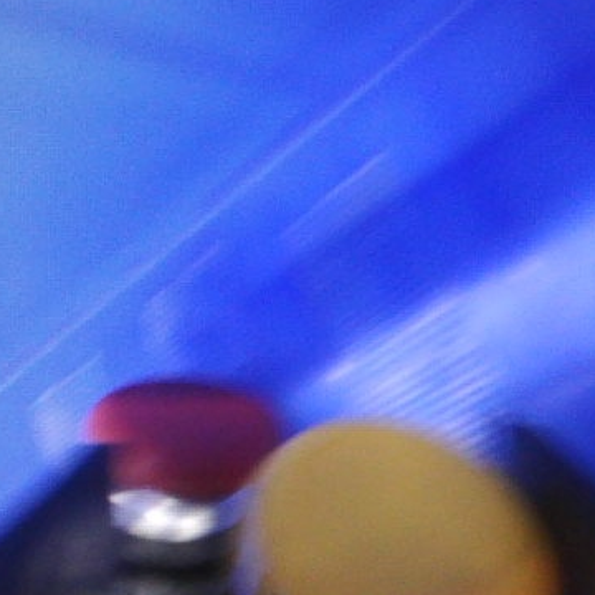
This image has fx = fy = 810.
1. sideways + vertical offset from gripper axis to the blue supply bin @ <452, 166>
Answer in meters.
0.026 m to the right; 0.036 m up
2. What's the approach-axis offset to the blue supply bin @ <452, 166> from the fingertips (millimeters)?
About 50 mm
